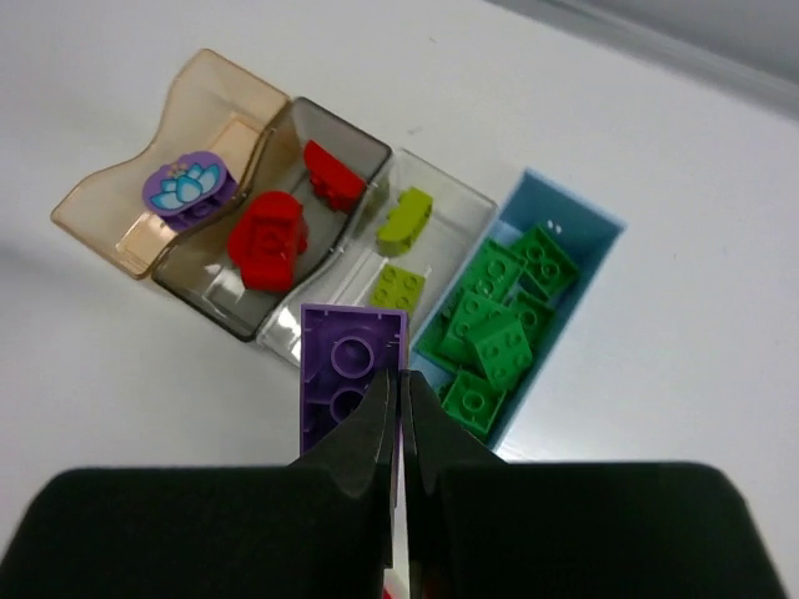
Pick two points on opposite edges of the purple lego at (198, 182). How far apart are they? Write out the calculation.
Actual span ≈ 6.1 cm
Opposite edges: (152, 211), (225, 166)
Span in pixels = √((225 − 152)² + (211 − 166)²) = 86 px
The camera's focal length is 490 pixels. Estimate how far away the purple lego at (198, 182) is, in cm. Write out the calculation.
Distance = focal length × actual span / span in pixels = 490 × 6.1 / 86 = 34.8 cm
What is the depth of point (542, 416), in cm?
34.9
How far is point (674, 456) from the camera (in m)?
0.343
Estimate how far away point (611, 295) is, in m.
0.373
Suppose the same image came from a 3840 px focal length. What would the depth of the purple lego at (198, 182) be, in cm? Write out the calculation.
Distance = focal length × actual span / span in pixels = 3840 × 6.1 / 86 = 272.4 cm
